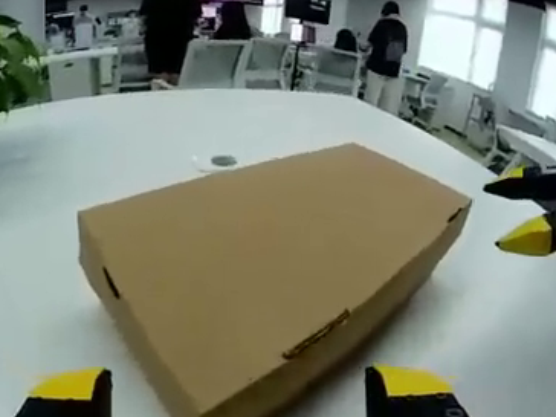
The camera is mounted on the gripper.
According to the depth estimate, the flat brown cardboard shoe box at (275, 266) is 16 cm from the camera.
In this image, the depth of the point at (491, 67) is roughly 383 cm.
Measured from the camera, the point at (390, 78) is 326 cm away.
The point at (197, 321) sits 13 cm from the camera.
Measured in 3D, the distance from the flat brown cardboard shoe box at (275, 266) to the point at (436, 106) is 501 cm.
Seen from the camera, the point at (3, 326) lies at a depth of 18 cm.
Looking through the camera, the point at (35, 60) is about 39 cm away.
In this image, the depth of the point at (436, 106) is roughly 427 cm.
